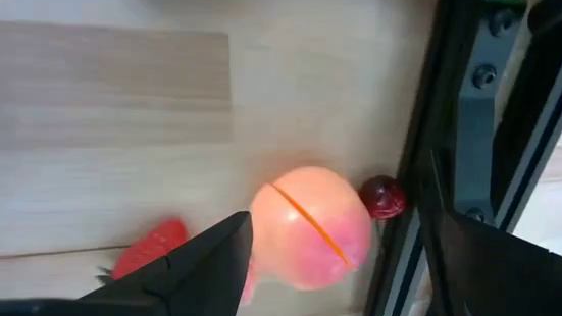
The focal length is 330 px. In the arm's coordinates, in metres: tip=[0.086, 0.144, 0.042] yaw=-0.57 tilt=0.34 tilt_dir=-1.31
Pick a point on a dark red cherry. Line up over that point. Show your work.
Dark red cherry: pixel (382, 195)
Where the gripper would land: (318, 146)
Gap right in the image ≈ 0.028 m
Gap up in the image ≈ -0.023 m
Image right, in the arm's axes = (cos(yaw), sin(yaw)) = (cos(-0.57), sin(-0.57)) = (0.842, -0.540)
Image up, in the arm's axes = (-sin(yaw), cos(yaw)) = (0.540, 0.842)
Move = gap right · image right + gap up · image up = 0.028 · (0.842, -0.540) + (-0.023) · (0.540, 0.842) = (0.011, -0.034) m
Target = tip + move = (0.086, 0.144) + (0.011, -0.034) = (0.097, 0.110) m
Length of the move = √(0.011² + (-0.034)²) = 0.036 m
Lined up before moving (within 0.02 m)? 0.036 ≥ 0.02, so no
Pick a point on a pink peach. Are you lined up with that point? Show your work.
Pink peach: pixel (310, 229)
Where the gripper would land: (318, 146)
Gap right in the image ≈ -0.012 m
Gap up in the image ≈ -0.016 m
Image right, in the arm's axes = (cos(yaw), sin(yaw)) = (cos(-0.57), sin(-0.57)) = (0.842, -0.540)
Image up, in the arm's axes = (-sin(yaw), cos(yaw)) = (0.540, 0.842)
Move = gap right · image right + gap up · image up = -0.012 · (0.842, -0.540) + (-0.016) · (0.540, 0.842) = (-0.019, -0.007) m
Target = tip + move = (0.086, 0.144) + (-0.019, -0.007) = (0.067, 0.137) m
Length of the move = √((-0.019)² + (-0.007)²) = 0.02025 m
Lined up (within 0.02 m)? 0.02025 ≥ 0.02, so no
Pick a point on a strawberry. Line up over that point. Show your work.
Strawberry: pixel (153, 249)
Where the gripper would land: (318, 146)
Gap right in the image ≈ -0.077 m
Gap up in the image ≈ -0.033 m
Image right, in the arm's axes = (cos(yaw), sin(yaw)) = (cos(-0.57), sin(-0.57)) = (0.842, -0.540)
Image up, in the arm's axes = (-sin(yaw), cos(yaw)) = (0.540, 0.842)
Move = gap right · image right + gap up · image up = -0.077 · (0.842, -0.540) + (-0.033) · (0.540, 0.842) = (-0.083, 0.014) m
Target = tip + move = (0.086, 0.144) + (-0.083, 0.014) = (0.003, 0.158) m
Length of the move = √((-0.083)² + 0.014²) = 0.084 m
Lined up before moving (within 0.02 m)? 0.084 ≥ 0.02, so no
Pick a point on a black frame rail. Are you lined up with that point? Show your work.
Black frame rail: pixel (479, 119)
Where the gripper would land: (318, 146)
Gap right in the image ≈ 0.059 m
Gap up in the image ≈ 0.020 m
Image right, in the arm's axes = (cos(yaw), sin(yaw)) = (cos(-0.57), sin(-0.57)) = (0.842, -0.540)
Image up, in the arm's axes = (-sin(yaw), cos(yaw)) = (0.540, 0.842)
Move = gap right · image right + gap up · image up = 0.059 · (0.842, -0.540) + 0.020 · (0.540, 0.842) = (0.060, -0.015) m
Target = tip + move = (0.086, 0.144) + (0.060, -0.015) = (0.146, 0.129) m
Length of the move = √(0.060² + (-0.015)²) = 0.062 m
Lined up (within 0.02 m)? 0.062 ≥ 0.02, so no
